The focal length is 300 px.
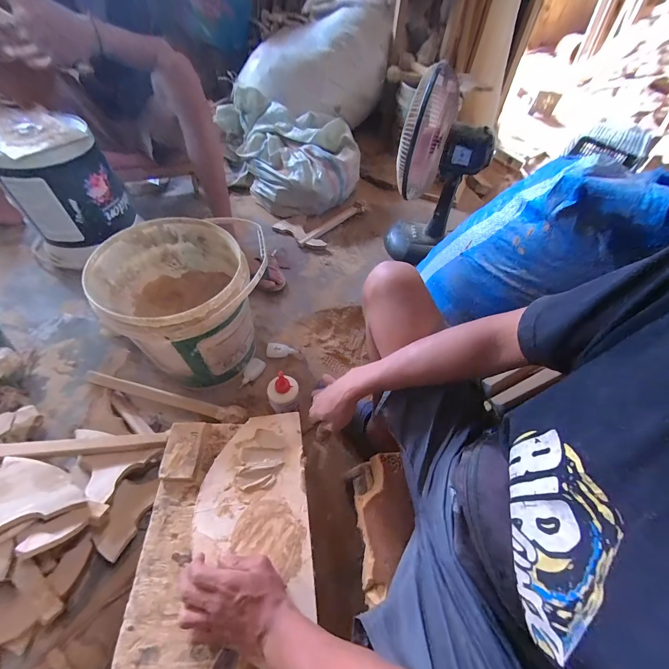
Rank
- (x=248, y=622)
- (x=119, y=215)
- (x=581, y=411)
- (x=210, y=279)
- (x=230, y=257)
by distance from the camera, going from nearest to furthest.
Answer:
(x=581, y=411)
(x=248, y=622)
(x=230, y=257)
(x=210, y=279)
(x=119, y=215)

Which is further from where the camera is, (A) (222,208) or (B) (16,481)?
(A) (222,208)

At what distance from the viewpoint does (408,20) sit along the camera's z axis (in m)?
1.192

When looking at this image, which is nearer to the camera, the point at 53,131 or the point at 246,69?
the point at 53,131

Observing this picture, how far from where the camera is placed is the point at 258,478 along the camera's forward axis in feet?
1.678

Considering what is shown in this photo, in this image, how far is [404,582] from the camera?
393 millimetres

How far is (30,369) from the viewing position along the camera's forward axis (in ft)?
2.697

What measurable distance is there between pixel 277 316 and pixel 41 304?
0.739 metres

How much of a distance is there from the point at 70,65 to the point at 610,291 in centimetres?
134.9

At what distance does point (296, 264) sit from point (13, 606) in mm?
996

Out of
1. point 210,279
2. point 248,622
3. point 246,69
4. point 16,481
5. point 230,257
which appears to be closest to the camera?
point 248,622

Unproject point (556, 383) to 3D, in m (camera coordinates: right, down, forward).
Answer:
(0.229, 0.051, 0.308)

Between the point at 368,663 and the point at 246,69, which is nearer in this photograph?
the point at 368,663

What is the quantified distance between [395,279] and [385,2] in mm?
1336

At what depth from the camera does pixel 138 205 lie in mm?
1307

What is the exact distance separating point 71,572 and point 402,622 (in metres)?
0.548

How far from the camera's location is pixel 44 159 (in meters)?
0.747

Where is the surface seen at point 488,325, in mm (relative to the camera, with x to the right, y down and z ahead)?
(206, -12, 400)

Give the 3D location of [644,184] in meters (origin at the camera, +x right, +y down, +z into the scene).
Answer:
(0.423, -0.205, 0.410)

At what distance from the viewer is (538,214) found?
0.509m

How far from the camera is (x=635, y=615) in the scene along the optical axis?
0.186 metres

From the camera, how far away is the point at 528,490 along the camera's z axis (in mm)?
299

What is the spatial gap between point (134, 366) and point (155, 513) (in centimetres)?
48.5
